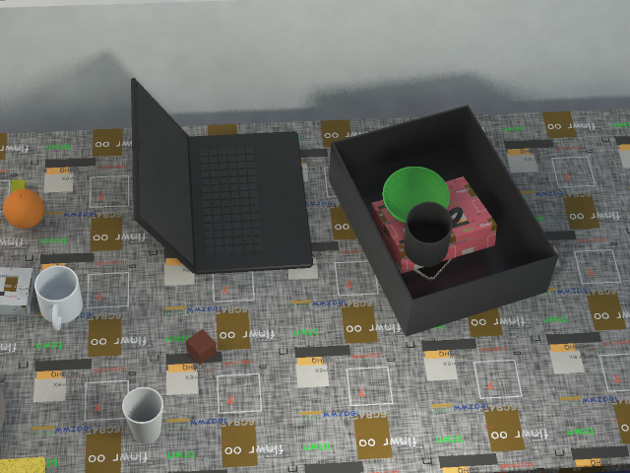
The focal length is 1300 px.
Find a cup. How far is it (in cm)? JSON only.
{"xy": [144, 414], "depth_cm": 231.4}
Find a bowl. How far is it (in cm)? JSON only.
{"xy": [413, 190], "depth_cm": 254.9}
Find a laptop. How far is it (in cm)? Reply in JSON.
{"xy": [219, 194], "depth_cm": 261.8}
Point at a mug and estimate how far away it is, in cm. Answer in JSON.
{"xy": [429, 231], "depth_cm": 247.0}
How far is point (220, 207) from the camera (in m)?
2.601
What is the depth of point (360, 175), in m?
2.672
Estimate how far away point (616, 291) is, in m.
2.531
